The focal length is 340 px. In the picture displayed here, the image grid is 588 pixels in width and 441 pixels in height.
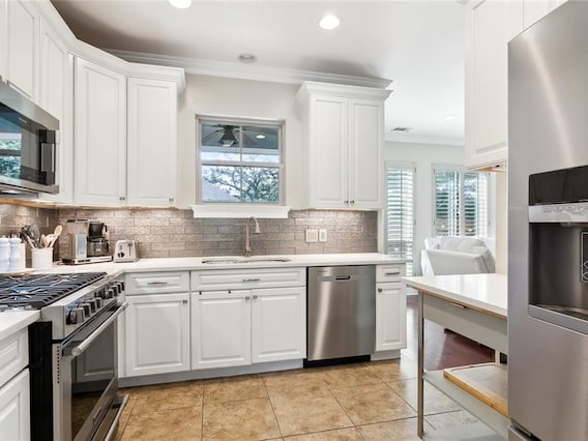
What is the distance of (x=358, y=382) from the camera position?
2663 millimetres

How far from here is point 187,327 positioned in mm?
2587

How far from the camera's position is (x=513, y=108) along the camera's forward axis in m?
1.09

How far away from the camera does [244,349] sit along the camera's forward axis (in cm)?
271

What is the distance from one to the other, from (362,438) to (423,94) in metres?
3.59

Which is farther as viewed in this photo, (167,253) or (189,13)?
(167,253)

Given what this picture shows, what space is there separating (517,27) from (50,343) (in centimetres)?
238

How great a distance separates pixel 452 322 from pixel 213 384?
1.87 metres

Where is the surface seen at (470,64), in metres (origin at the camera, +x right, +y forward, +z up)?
(0.95, 1.83, 0.83)

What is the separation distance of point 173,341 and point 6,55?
202 centimetres

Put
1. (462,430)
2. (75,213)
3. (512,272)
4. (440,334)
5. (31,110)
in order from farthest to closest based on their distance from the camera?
(440,334) > (75,213) > (462,430) > (31,110) > (512,272)

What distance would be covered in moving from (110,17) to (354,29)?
70.1 inches

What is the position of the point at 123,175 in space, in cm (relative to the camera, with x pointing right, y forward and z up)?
(-135, 268, 36)

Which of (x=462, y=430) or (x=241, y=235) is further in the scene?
(x=241, y=235)

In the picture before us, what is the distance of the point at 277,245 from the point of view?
11.0 feet

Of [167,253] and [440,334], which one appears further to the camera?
[440,334]

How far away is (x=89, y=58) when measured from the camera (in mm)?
2480

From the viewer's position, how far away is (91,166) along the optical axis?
252 cm

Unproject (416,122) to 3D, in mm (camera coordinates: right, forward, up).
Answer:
(1849, 5153, 1475)

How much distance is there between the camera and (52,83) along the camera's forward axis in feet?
7.11

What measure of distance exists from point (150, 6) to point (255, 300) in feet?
7.34

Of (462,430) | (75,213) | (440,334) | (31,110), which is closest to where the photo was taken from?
(31,110)

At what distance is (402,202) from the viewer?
6.03 meters
